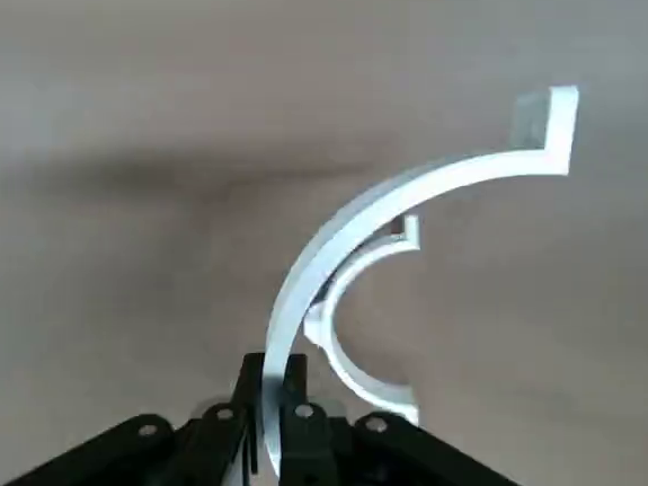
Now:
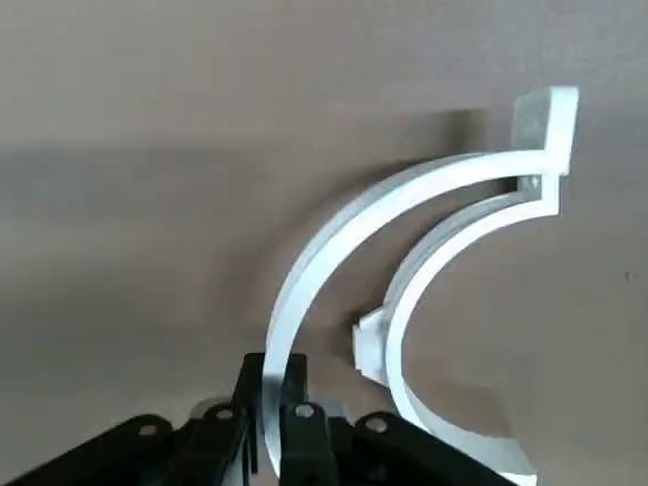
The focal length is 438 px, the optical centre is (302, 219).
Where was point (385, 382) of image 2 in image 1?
[325, 349]
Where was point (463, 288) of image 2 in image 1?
[379, 293]
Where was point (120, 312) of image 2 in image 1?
[168, 301]
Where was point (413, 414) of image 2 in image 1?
[342, 369]
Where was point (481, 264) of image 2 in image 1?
[390, 279]
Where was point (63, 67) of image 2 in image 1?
[140, 155]
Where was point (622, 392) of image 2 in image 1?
[486, 365]
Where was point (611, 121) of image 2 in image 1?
[467, 193]
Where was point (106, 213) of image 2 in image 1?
[162, 241]
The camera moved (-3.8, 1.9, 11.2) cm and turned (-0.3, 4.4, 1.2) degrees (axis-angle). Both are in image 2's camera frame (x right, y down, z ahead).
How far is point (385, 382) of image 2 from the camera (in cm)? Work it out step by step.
Match in image 1: (325, 349)
Lens distortion: small
With the camera's turn undone = (325, 349) rotated by (0.3, -4.4, -1.2) degrees = (294, 346)
Shift in x = 294 - 385 = -91 px
Pixels from centre = 294 - 302 = -8 px
Depth = (focal length * move right - pixels from centre * move ahead) / shift = (438 * (-3.8) - (-8) * 11.2) / (-91) = (-1664.4 - (-89.6)) / (-91) = -1574.8 / (-91) = 17.3 cm
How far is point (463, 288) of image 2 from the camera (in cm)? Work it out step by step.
Match in image 1: (379, 293)
Lens distortion: small
With the camera's turn undone = (379, 293) rotated by (0.3, -4.4, -1.2) degrees = (346, 289)
Shift in x = 346 - 463 = -117 px
Pixels from centre = 346 - 302 = 44 px
Depth = (focal length * move right - pixels from centre * move ahead) / shift = (438 * (-3.8) - 44 * 11.2) / (-117) = (-1664.4 - 492.8) / (-117) = -2157.2 / (-117) = 18.4 cm
